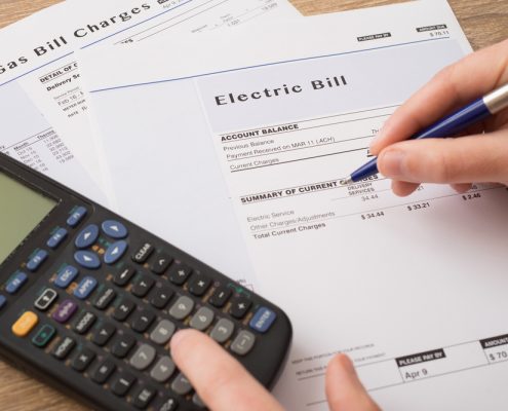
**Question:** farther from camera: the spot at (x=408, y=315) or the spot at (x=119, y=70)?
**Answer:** Probably the spot at (x=119, y=70).

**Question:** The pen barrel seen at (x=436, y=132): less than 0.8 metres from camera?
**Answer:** Yep

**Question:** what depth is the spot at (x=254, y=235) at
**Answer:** I'd estimate 0.429 metres.

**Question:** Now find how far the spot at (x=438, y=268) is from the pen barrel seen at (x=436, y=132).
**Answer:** 0.061 metres or so.

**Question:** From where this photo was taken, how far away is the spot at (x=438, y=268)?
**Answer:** Looks like 0.421 metres.

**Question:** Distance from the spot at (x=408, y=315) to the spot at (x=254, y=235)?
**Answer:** I get 0.077 metres.

